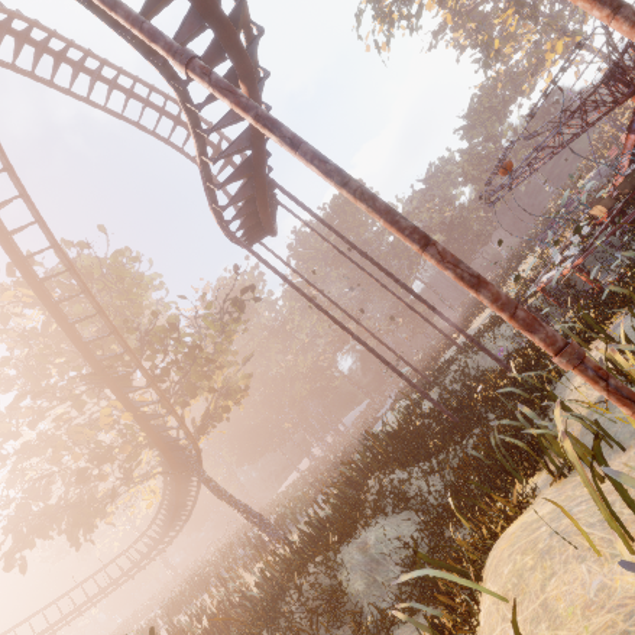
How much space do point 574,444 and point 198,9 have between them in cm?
830

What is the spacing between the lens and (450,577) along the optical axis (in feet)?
14.0

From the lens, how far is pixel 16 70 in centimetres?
2091

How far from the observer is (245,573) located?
908 inches

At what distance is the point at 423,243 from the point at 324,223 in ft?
36.3

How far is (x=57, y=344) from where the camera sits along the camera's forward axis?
2249 centimetres

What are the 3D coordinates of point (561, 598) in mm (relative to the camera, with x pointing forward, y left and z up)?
(3563, -1998, -2300)

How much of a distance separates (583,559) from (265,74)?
36.8 ft

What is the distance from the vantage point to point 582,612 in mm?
3241

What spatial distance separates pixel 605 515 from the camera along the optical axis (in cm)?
343

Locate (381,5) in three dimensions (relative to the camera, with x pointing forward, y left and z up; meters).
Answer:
(38.74, -5.11, 24.53)

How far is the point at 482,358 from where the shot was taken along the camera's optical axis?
59.0 feet

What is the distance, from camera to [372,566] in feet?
29.3

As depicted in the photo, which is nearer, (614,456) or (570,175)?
(614,456)

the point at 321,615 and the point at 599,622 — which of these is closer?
the point at 599,622

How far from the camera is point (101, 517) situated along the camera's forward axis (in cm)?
2208

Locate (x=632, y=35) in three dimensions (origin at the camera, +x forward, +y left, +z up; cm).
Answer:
(345, -227, 200)

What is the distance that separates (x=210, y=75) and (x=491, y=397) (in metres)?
11.6

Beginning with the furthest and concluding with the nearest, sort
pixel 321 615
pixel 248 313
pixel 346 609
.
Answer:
pixel 248 313
pixel 321 615
pixel 346 609

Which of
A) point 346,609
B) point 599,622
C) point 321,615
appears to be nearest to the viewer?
point 599,622

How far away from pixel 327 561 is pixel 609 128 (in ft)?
173

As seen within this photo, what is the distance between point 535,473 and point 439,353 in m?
26.1

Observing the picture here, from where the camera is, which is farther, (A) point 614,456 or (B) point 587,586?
(A) point 614,456
